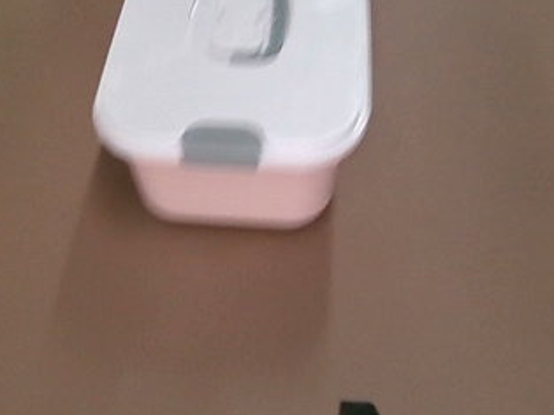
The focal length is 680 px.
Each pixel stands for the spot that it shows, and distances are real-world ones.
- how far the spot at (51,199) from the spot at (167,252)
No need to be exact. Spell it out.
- Fifteen centimetres
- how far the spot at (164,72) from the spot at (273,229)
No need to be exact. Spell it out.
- Nineteen centimetres
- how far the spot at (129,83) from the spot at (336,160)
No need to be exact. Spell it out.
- Nineteen centimetres
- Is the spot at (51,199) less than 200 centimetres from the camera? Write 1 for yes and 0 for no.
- 1
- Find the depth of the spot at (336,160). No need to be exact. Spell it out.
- Fifty-eight centimetres
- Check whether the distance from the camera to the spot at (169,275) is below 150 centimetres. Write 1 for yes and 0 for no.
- 1
